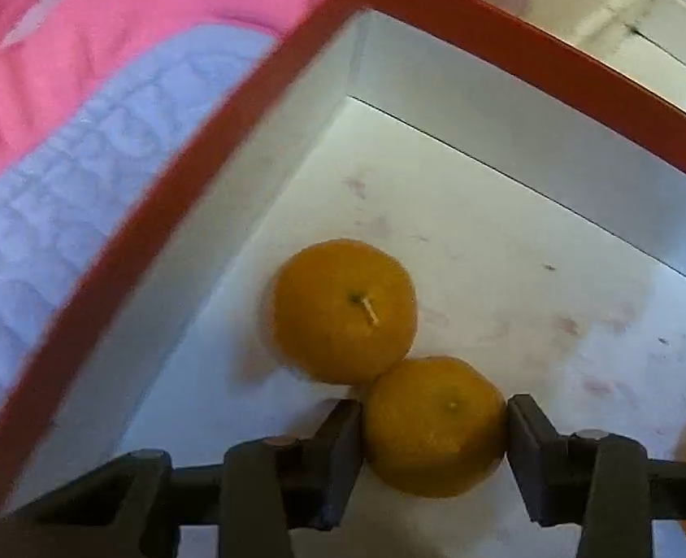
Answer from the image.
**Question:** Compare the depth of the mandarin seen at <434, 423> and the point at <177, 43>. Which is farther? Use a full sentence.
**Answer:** Comparing how far the mandarin seen at <434, 423> and the point at <177, 43> are from the camera, the farther is the point at <177, 43>.

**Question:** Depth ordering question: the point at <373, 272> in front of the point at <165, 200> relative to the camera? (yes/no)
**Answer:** No.

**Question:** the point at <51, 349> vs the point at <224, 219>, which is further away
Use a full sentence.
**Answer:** Of the point at <51, 349> and the point at <224, 219>, the more distant from the viewpoint is the point at <224, 219>.

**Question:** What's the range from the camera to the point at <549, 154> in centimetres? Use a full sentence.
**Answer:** Relative to the camera, the point at <549, 154> sits at a depth of 19.8cm.

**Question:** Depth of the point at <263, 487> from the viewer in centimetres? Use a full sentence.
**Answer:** The point at <263, 487> lies at roughly 8.6cm from the camera.

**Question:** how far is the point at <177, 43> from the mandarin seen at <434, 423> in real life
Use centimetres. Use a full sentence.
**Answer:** The distance of the mandarin seen at <434, 423> from the point at <177, 43> is about 18.1cm.

